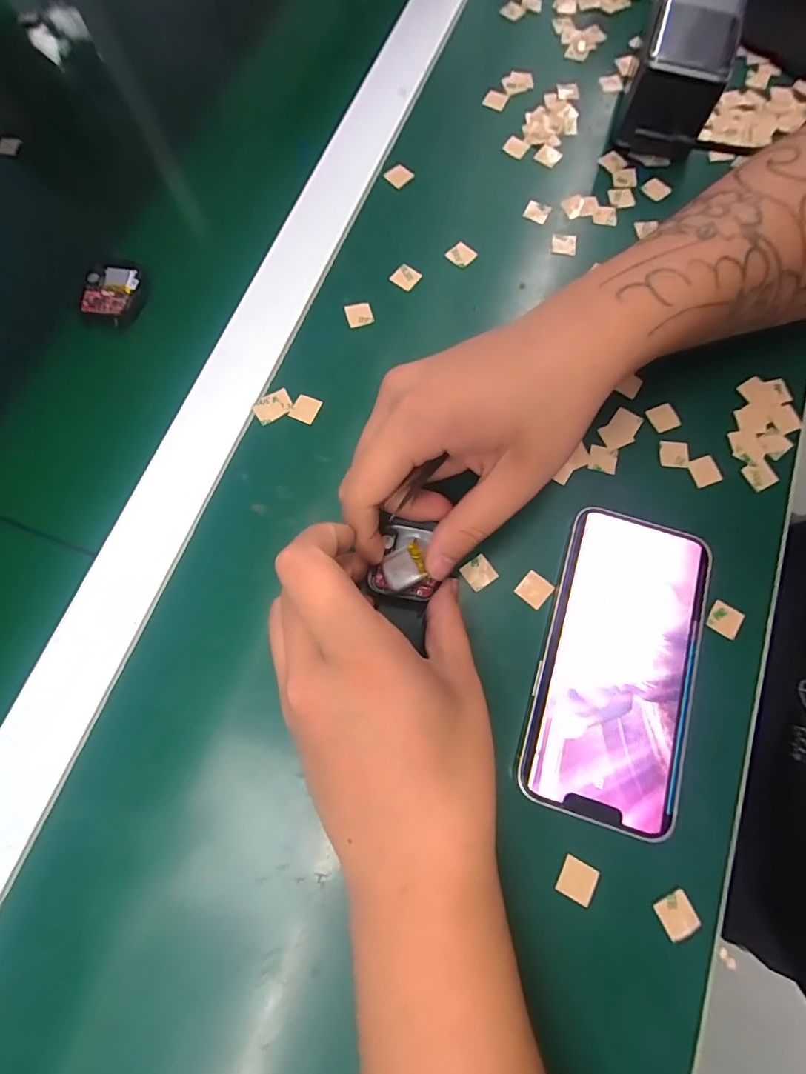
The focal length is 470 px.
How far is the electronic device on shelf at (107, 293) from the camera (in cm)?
29.3
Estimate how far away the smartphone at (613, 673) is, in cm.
23.1
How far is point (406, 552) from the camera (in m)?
0.226
